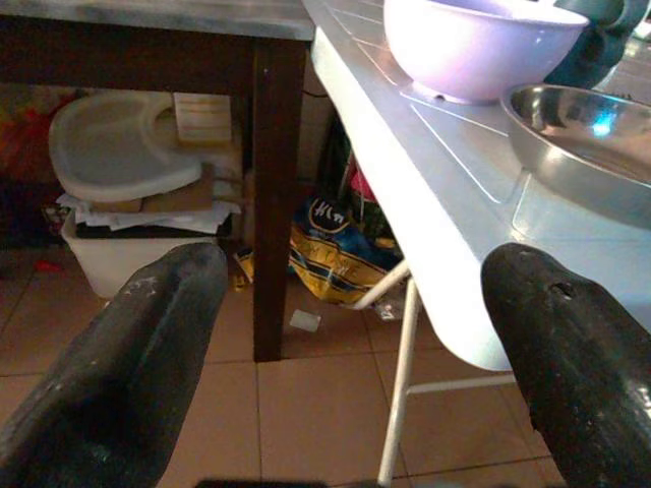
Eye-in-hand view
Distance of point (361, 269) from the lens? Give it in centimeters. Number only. 87.5
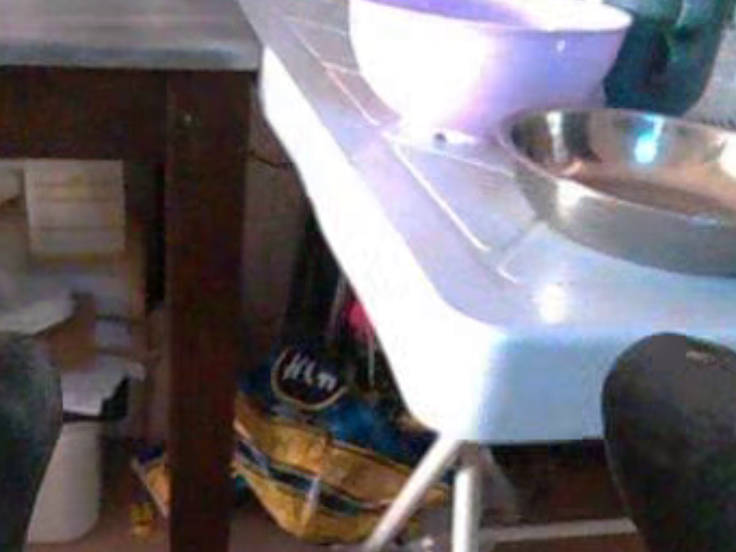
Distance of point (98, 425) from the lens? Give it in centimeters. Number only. 101.4
